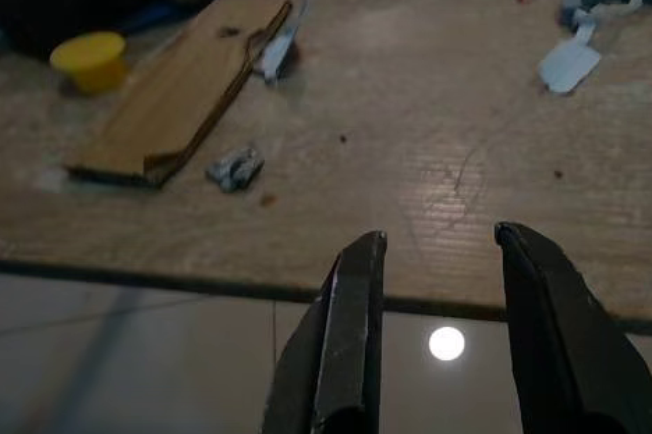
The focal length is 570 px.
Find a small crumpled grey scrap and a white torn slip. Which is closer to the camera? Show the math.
Small crumpled grey scrap: at (234, 170), depth ≈ 20.0 cm
White torn slip: at (566, 64), depth ≈ 24.0 cm
Compare the depths: 20.0 < 24.0
Answer: small crumpled grey scrap
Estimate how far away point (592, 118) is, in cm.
21.0
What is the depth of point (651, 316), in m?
0.145
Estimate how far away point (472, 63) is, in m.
0.246
